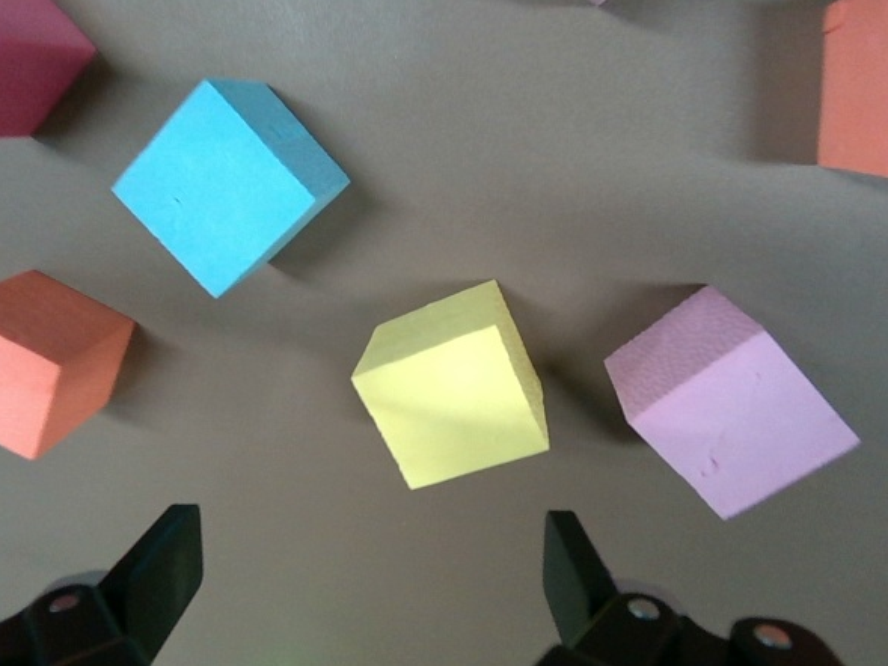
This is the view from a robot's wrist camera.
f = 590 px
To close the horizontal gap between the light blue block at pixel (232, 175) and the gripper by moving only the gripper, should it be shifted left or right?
left
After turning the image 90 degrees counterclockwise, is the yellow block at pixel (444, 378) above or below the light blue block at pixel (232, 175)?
above
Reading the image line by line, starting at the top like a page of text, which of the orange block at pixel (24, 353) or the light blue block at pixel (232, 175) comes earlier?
the light blue block
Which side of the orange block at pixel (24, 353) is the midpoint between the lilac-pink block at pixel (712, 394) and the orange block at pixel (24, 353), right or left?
right
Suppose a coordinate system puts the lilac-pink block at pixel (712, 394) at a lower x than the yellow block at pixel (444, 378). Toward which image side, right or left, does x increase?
left
